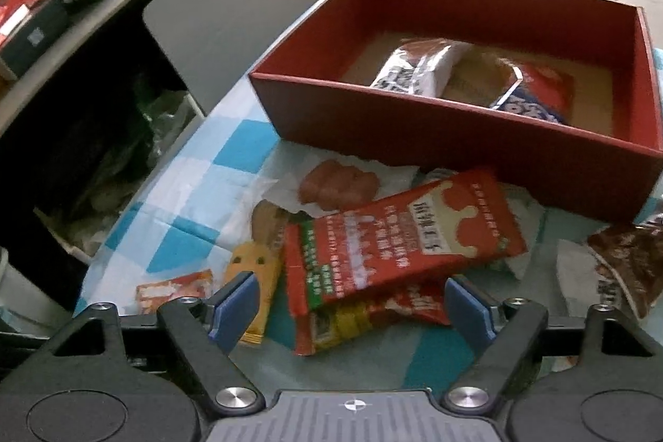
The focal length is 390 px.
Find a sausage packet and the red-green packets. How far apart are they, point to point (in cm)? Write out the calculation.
Sausage packet: pixel (336, 185), depth ≈ 26.8 cm
Red-green packets: pixel (397, 244), depth ≈ 21.5 cm
Offset in the image plane ≈ 4.9 cm
Depth offset = 26.8 − 21.5 = 5.3 cm
Distance = √(offset in the image plane² + depth offset²) = √(4.9² + 5.3²) = 7.2 cm
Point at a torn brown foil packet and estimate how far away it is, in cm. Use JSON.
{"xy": [640, 261], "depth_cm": 18.5}
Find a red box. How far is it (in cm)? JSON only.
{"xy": [461, 134], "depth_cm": 22.7}
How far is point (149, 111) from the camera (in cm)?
45.3
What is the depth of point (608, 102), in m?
0.275
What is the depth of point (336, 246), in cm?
22.6
